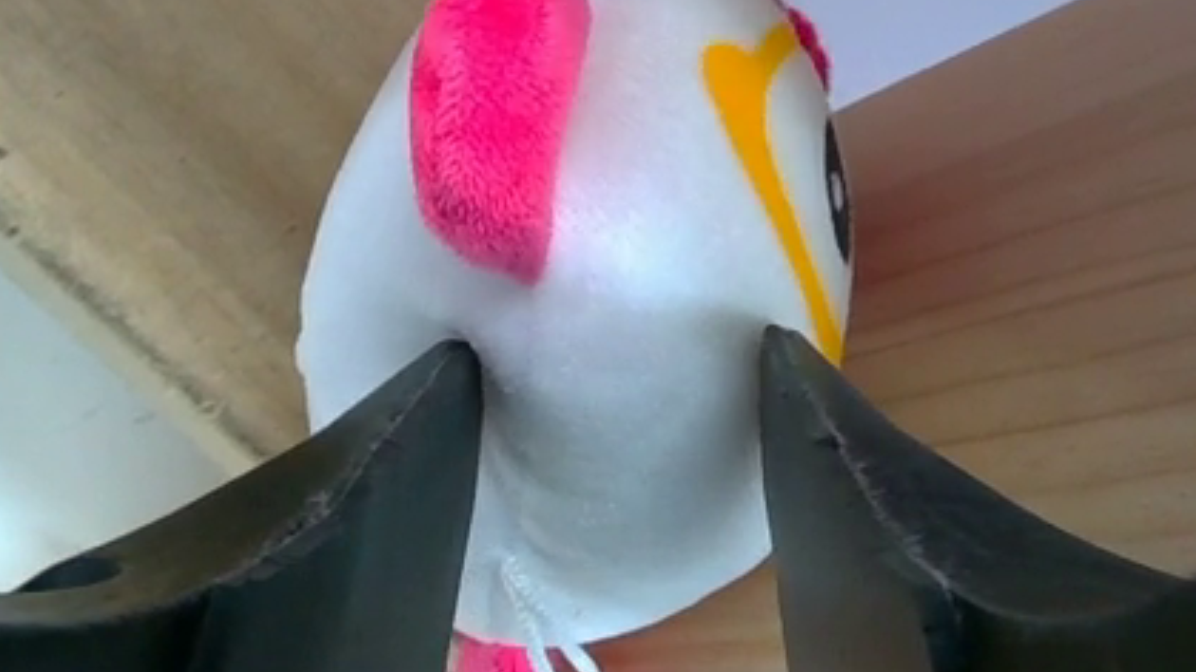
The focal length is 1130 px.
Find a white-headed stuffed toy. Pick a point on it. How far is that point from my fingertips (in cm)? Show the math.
Where the fingertips would meet: at (618, 359), depth ~ 14.9 cm
White-headed stuffed toy: at (590, 189), depth ~ 13.6 cm
Forward = object depth - fingertip depth = 13.6 - 14.9 = -1.3 cm
Right of the fingertips ~ -0.3 cm
Down from the fingertips ~ -2.2 cm
Distance = sqrt(forward**2 + right**2 + down**2) = sqrt((-1.3)**2 + (-0.3)**2 + (-2.2)**2) = 2.6 cm
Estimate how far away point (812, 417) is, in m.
0.11
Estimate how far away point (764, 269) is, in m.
0.15
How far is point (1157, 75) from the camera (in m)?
0.23
